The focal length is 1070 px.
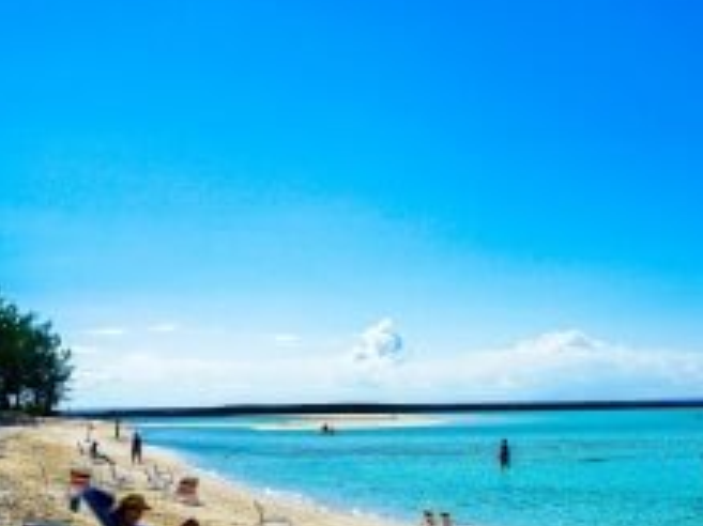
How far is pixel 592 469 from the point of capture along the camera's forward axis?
53739mm

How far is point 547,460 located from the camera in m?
64.2

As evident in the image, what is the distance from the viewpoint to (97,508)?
1000cm

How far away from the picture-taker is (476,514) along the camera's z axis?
31.5 m

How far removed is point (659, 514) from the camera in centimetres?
3073

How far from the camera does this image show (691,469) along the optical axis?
51.7 meters

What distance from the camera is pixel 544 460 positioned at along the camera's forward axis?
64.3 meters

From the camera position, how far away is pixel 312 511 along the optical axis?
29.2 meters

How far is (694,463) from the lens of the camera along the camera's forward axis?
57097mm
